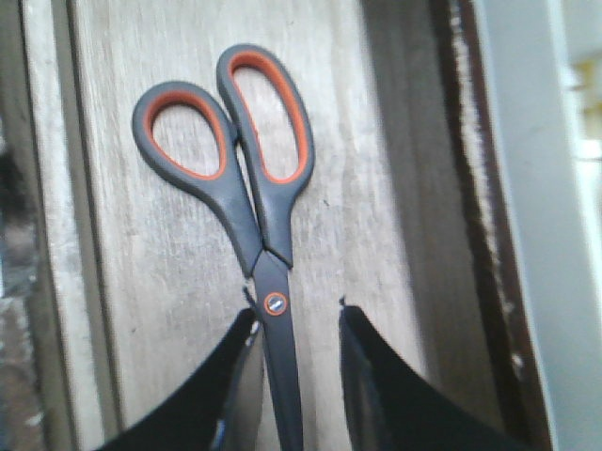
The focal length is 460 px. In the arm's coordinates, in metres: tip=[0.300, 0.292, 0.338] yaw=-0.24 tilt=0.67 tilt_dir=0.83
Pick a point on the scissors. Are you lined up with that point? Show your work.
Scissors: at (260, 237)
Spot straight below the gripper: (226, 333)
Gap right in the picture ~ 0.013 m
Gap up in the picture ~ 0.042 m
Picture right, in the arm's axes = (cos(yaw), sin(yaw)) = (cos(-0.24), sin(-0.24)) = (0.971, -0.238)
Picture up, in the arm's axes = (-sin(yaw), cos(yaw)) = (0.238, 0.971)
Move = gap right * picture right + gap up * picture up = 0.013 * (0.971, -0.238) + 0.042 * (0.238, 0.971) = (0.023, 0.038) m
Target = tip + move = (0.300, 0.292) + (0.023, 0.038) = (0.323, 0.330) m
Distance to move = sqrt(0.023**2 + 0.038**2) = 0.044 m
Lined up (within 0.02 m)? 0.044 >= 0.02, so no
